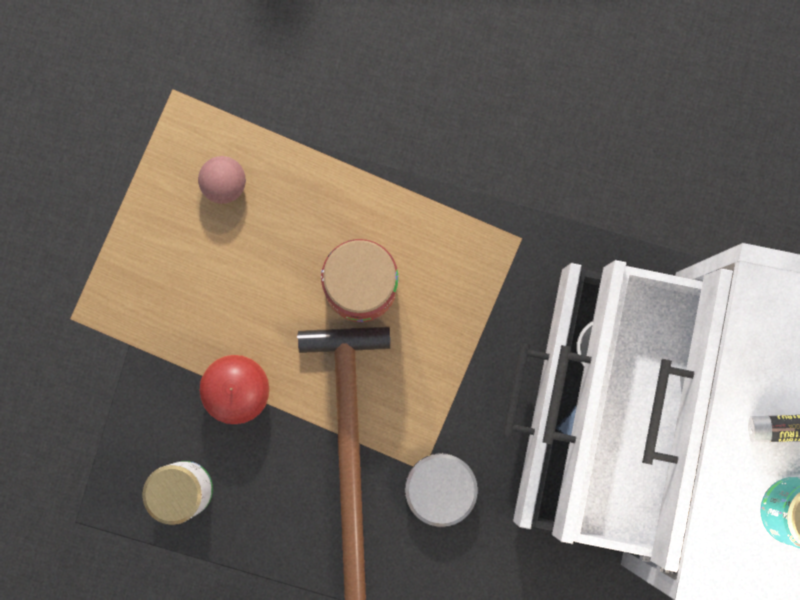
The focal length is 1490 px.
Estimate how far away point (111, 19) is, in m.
2.536
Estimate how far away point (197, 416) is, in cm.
179.5
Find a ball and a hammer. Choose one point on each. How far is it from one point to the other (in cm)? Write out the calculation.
Ball: at (221, 179), depth ~ 175.9 cm
Hammer: at (348, 437), depth ~ 177.1 cm
Difference across the image ~ 33.9 cm
Depth difference = 177.1 - 175.9 = 1.2 cm
Distance = sqrt(difference across the image**2 + depth difference**2) = sqrt(33.9**2 + 1.2**2) = 33.9 cm
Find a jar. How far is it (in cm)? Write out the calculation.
Location: (360, 280)
Opposite edges: (360, 239), (360, 321)
Size in the image = 321 - 239 = 82 px
Physical size ~ 9.4 cm
Distance = focal length * physical size / size in the image = 1490 * 9.4 / 82 = 170.8 cm
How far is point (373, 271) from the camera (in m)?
1.670
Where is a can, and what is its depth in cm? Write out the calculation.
Location: (441, 489)
Opposite edges: (415, 464), (466, 515)
Size in the image = sqrt((466 - 415)**2 + (515 - 464)**2) = 72 px
Physical size ~ 8.4 cm
Distance = focal length * physical size / size in the image = 1490 * 8.4 / 72 = 173.8 cm
